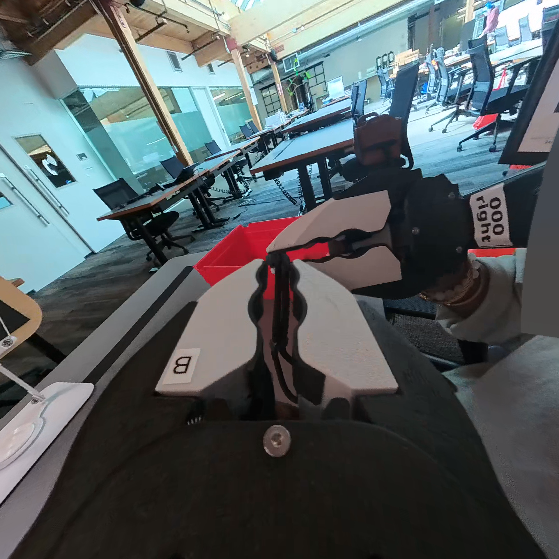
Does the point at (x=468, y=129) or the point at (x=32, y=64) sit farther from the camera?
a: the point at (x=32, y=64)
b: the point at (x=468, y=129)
a

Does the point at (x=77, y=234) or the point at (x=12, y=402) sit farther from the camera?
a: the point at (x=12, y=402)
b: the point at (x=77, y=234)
b

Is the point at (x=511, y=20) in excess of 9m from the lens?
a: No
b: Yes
a

